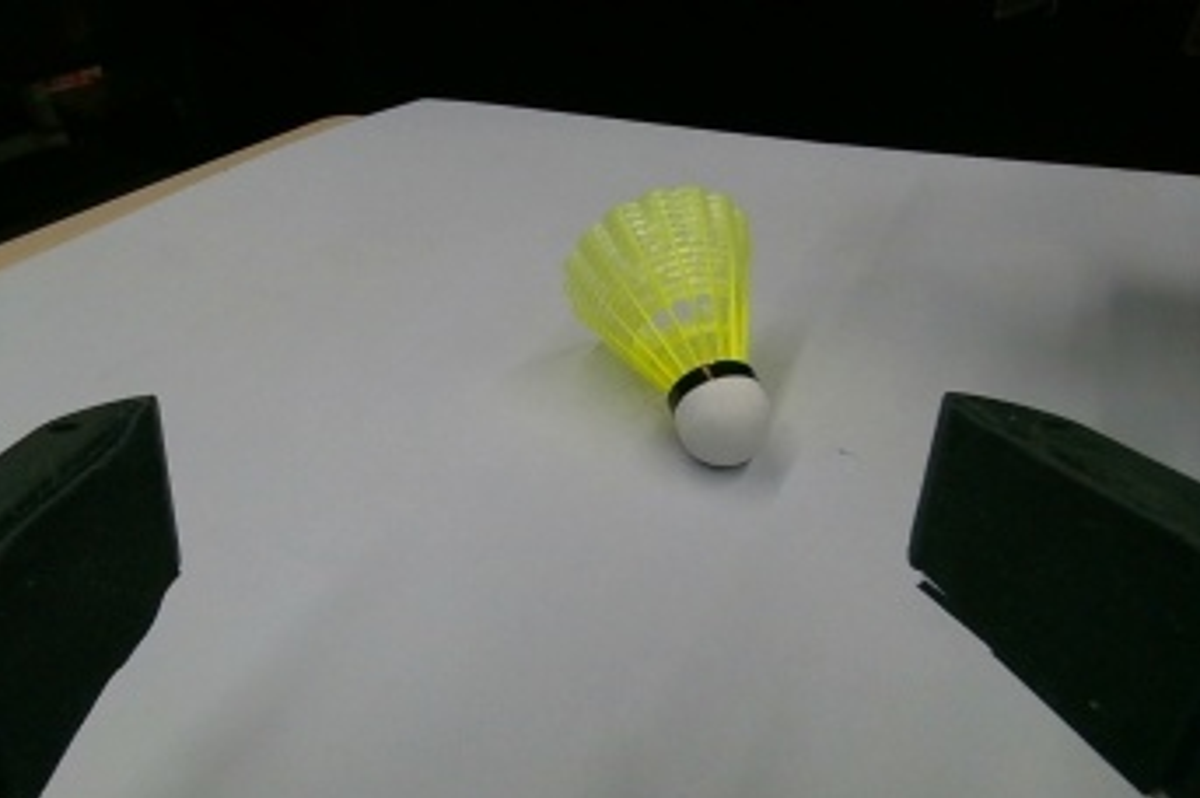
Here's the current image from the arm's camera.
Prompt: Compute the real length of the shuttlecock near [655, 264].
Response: Approximately 75 mm.

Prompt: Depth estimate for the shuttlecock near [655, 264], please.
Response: Approximately 231 mm.

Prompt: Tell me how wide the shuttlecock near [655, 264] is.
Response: Approximately 46 mm.

